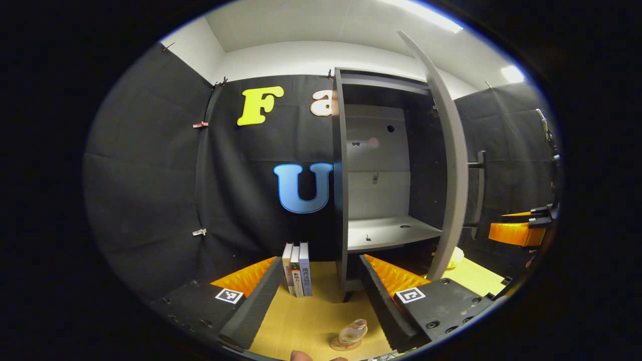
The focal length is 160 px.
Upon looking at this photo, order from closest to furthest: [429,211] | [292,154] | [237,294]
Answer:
[237,294] → [429,211] → [292,154]

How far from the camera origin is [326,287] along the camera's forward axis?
58.6 centimetres

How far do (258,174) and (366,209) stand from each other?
23.47 inches

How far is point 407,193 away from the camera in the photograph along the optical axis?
0.699 meters

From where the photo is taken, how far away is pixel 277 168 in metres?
0.838

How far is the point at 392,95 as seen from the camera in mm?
498

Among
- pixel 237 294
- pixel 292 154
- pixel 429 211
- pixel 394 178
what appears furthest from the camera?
pixel 292 154

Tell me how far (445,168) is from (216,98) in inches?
52.10

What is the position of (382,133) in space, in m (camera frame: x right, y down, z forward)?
(0.307, -0.270, 0.699)

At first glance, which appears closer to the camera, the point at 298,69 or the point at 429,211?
the point at 429,211

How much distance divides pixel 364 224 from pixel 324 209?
0.949 ft

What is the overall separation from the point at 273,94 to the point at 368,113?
60.0 cm

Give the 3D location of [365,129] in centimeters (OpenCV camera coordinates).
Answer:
(21.7, -28.5, 69.7)

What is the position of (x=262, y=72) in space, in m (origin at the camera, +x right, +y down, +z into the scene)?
(-0.408, -0.889, 0.830)

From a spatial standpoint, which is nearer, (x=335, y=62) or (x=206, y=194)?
(x=206, y=194)

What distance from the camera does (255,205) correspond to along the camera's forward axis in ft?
2.712

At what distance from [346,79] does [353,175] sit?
44.6cm

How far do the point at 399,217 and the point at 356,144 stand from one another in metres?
0.437

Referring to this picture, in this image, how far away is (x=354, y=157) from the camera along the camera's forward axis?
2.295 feet

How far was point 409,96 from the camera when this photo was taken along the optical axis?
477mm

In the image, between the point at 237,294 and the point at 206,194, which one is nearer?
the point at 237,294

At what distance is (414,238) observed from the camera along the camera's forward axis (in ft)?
1.366

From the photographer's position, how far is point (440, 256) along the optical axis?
38.0 cm
